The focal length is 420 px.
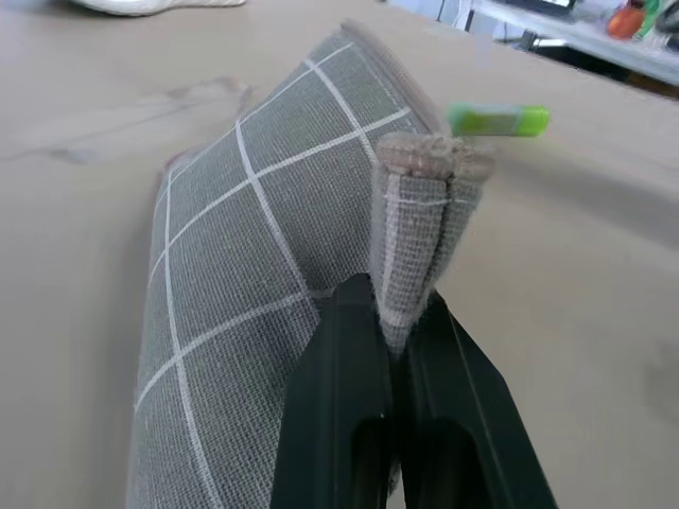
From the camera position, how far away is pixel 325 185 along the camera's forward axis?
0.393 feet

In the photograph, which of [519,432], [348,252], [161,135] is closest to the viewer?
[519,432]

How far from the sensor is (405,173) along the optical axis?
6.1cm

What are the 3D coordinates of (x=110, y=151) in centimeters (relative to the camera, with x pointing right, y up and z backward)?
(-12.7, 6.0, -23.1)

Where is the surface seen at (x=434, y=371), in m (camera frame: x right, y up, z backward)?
(0.014, -0.016, -0.061)

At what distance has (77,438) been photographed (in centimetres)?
12.0

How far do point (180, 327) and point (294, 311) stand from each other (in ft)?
0.108

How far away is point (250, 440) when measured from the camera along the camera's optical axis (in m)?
0.086

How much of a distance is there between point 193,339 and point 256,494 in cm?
4.1

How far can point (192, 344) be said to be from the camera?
10.6 centimetres

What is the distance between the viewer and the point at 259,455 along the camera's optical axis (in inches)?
3.31

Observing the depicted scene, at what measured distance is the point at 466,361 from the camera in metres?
0.062

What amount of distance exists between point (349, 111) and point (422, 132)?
0.026m

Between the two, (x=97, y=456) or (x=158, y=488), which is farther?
(x=97, y=456)

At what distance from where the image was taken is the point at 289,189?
0.123 m

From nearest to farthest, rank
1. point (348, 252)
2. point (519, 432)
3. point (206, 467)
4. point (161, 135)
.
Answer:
point (519, 432) < point (206, 467) < point (348, 252) < point (161, 135)

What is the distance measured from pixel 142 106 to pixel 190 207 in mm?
170

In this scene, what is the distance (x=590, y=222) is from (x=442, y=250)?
0.890 feet

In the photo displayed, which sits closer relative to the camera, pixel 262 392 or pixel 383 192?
pixel 383 192

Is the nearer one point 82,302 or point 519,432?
point 519,432

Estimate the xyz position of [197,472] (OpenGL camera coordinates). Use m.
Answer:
(-0.029, -0.045, -0.087)

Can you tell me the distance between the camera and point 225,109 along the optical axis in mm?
291

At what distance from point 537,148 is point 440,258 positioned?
0.339 meters
